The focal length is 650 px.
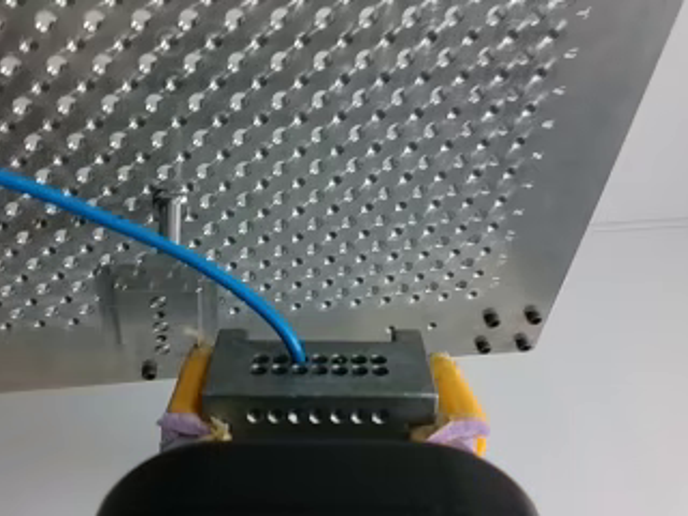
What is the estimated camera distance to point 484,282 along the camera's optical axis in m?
0.426

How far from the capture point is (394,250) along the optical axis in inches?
15.78

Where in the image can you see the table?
(499,162)

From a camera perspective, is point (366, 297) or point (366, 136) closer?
point (366, 136)

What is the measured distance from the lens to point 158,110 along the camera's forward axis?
0.315m

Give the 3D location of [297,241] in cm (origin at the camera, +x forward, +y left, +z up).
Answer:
(38.4, 2.8, 1.0)

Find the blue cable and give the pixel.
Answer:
[69, 203]

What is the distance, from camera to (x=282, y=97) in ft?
1.062

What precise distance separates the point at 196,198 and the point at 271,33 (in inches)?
3.93

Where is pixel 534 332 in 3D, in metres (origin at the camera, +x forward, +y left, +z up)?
(0.460, -0.133, -0.052)

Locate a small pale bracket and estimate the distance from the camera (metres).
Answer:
(138, 312), 0.385 metres

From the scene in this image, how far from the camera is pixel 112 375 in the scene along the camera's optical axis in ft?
1.372

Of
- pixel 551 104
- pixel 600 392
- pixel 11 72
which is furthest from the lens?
pixel 600 392

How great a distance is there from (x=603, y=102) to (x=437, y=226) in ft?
0.361

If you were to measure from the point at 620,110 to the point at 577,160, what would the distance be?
0.107 ft

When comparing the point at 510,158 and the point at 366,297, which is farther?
the point at 366,297

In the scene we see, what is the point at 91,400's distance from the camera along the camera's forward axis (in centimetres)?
43.8

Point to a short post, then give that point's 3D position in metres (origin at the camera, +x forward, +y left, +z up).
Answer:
(170, 216), at (0.342, 0.092, 0.022)

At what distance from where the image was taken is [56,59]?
289mm

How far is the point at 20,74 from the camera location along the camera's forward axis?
0.289m

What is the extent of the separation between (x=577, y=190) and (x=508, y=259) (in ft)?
0.199

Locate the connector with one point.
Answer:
(327, 364)
